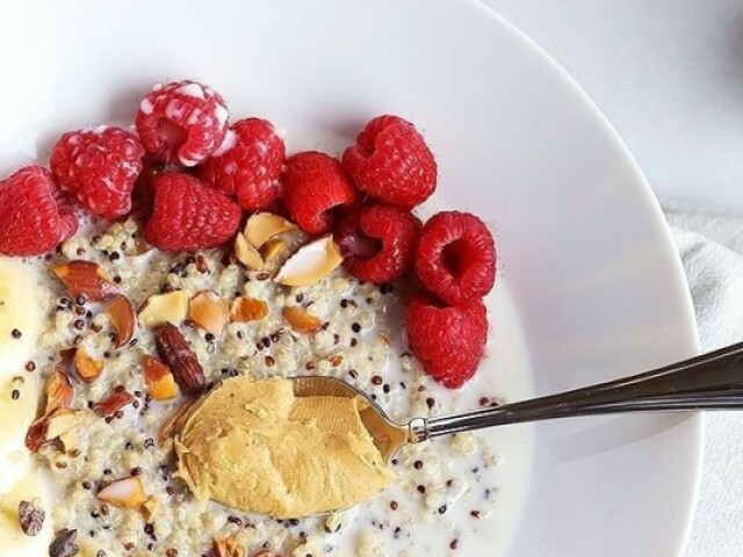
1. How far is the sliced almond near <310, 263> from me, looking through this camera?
16.3 in
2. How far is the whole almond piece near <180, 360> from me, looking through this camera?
16.1 in
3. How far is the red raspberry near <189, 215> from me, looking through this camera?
15.9 in
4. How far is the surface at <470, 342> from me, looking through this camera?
16.1 in
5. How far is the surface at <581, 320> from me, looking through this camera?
16.6 in
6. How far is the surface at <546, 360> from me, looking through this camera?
16.6 in
